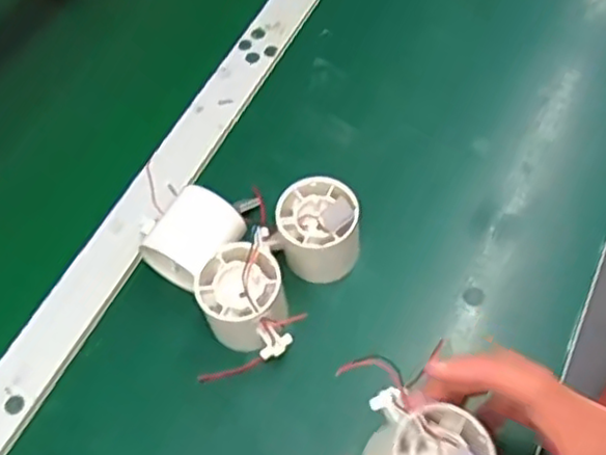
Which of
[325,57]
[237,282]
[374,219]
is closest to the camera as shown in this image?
[237,282]

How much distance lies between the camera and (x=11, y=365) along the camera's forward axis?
47.4 cm

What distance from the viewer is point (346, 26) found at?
1.995 ft

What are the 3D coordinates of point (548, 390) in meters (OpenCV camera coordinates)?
(0.112, 0.074, 0.319)

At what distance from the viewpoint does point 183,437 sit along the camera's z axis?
0.456m

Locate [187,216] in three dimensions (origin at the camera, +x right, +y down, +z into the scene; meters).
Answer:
(-0.077, -0.007, 0.469)

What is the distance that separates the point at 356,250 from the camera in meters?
0.495

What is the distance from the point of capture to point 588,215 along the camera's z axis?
0.514m

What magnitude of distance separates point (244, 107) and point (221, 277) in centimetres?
17.9

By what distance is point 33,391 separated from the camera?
46.4 centimetres

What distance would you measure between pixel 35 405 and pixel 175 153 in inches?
8.21

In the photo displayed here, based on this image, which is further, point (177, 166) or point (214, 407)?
point (177, 166)

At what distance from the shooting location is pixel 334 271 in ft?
1.609

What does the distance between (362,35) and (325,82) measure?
0.191 ft

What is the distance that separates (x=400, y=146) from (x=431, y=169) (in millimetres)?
33

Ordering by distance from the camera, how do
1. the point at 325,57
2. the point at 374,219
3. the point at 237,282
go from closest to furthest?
1. the point at 237,282
2. the point at 374,219
3. the point at 325,57

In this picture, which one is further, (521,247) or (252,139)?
(252,139)

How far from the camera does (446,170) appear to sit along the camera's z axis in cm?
53.2

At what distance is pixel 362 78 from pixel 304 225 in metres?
0.177

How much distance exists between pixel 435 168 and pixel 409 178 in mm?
21

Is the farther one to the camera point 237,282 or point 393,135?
point 393,135

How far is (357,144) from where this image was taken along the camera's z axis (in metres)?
0.547

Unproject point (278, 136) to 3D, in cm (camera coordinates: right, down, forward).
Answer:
(-1.9, -7.2, 55.8)
